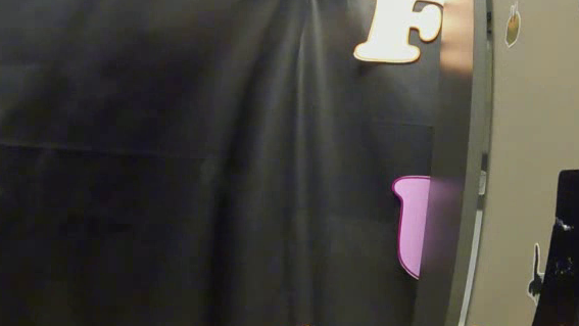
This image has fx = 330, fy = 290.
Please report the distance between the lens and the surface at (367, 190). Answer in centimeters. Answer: 73.6 cm
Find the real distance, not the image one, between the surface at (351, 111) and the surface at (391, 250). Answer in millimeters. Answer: 386 mm
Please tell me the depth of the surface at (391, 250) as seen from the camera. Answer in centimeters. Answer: 71.9 cm
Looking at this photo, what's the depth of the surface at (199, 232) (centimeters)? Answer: 55.7 cm
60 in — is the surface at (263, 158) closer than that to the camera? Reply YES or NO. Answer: YES
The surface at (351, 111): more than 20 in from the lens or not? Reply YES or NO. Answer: YES
